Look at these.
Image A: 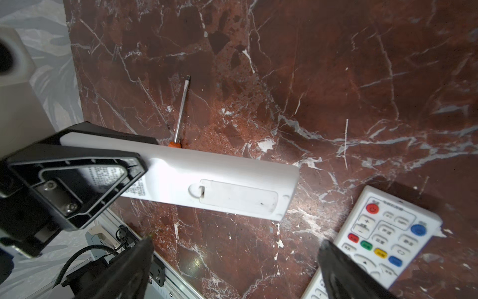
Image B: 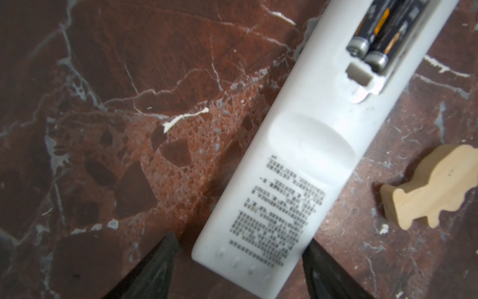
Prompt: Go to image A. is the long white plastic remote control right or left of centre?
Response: Right

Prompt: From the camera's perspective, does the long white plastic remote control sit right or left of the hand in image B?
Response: Right

